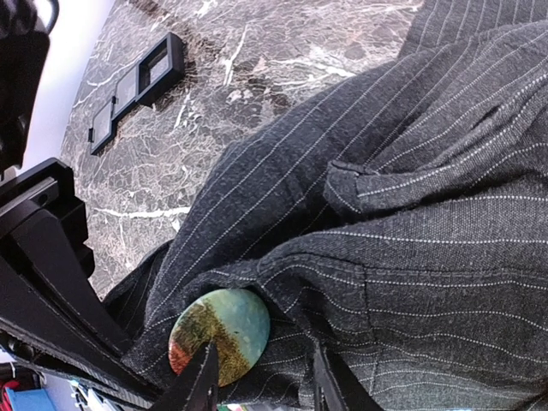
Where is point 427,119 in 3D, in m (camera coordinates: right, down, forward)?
(0.066, -0.035, 0.104)

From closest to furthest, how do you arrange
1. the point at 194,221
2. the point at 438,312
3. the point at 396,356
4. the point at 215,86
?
the point at 438,312
the point at 396,356
the point at 194,221
the point at 215,86

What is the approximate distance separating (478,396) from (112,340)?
0.152 m

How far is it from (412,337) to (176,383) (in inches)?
2.96

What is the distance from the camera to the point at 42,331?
0.220 feet

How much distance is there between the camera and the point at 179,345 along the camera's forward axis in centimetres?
8.9

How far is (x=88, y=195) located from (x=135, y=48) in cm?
24.0

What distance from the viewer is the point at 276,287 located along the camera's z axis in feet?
0.323

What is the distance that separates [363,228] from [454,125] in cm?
6.1

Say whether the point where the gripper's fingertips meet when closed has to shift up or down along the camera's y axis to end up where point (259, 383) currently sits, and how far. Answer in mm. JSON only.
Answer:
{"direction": "down", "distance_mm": 25}

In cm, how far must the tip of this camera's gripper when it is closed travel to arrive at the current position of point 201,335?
2.4

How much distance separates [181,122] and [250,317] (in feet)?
0.772

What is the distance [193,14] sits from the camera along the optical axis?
31.0cm

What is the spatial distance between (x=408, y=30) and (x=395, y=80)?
85 mm

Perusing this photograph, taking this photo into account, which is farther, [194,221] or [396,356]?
[194,221]

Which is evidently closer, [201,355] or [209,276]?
[201,355]

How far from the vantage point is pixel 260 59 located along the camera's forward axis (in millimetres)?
237

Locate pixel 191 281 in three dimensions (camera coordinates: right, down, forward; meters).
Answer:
(-0.029, 0.029, 0.107)

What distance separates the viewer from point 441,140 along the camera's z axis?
9.7 centimetres

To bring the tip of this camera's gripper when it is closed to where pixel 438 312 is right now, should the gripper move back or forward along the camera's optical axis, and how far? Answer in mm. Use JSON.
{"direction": "back", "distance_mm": 19}

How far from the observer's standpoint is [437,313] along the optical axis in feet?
0.246

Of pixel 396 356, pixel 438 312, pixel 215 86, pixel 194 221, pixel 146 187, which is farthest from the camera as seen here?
pixel 146 187

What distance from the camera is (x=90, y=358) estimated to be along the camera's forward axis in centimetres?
7.3

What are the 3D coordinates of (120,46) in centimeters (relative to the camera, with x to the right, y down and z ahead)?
(-25.8, -28.1, 42.1)

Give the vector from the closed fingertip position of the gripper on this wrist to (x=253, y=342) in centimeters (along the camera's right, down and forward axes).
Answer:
(-0.5, 0.0, 1.1)

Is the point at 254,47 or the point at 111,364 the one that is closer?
the point at 111,364

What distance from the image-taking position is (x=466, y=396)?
9.1 centimetres
